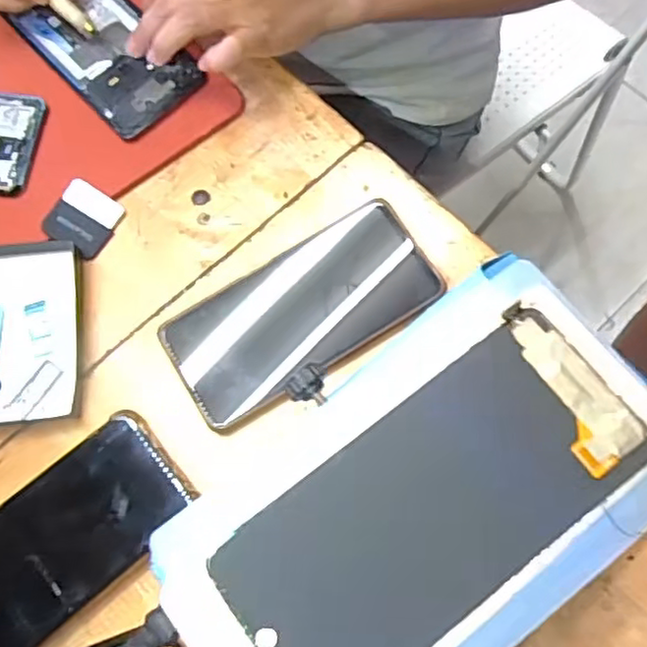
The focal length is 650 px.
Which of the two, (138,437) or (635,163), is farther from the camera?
(635,163)

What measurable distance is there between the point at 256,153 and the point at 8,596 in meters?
0.33

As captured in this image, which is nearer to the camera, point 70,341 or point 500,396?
point 500,396

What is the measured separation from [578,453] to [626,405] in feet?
0.09

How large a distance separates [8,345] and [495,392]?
29.6cm

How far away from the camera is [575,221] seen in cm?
115.3

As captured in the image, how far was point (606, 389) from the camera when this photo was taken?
248 millimetres

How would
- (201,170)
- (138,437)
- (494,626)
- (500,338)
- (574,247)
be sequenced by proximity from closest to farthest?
(494,626), (500,338), (138,437), (201,170), (574,247)

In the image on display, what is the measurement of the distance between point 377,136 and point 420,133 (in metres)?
0.04

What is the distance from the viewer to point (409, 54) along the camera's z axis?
0.57 meters

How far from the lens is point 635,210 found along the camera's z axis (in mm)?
1153

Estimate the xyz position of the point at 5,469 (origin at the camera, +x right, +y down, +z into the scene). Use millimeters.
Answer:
(-184, 84, 375)

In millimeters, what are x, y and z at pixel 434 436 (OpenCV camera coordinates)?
(42, 43, 247)

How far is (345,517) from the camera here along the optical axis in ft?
0.79

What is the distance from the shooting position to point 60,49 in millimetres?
439

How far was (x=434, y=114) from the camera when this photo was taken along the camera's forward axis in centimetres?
61.1

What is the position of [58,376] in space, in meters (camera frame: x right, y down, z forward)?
(-0.160, 0.032, 0.390)

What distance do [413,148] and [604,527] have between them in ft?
1.50

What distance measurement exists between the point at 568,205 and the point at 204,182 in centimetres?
89.8

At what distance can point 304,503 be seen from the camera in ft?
0.79

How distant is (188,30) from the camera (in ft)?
1.27

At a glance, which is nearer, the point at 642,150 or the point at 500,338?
the point at 500,338

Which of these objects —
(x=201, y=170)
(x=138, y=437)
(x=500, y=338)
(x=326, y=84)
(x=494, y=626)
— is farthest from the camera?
(x=326, y=84)
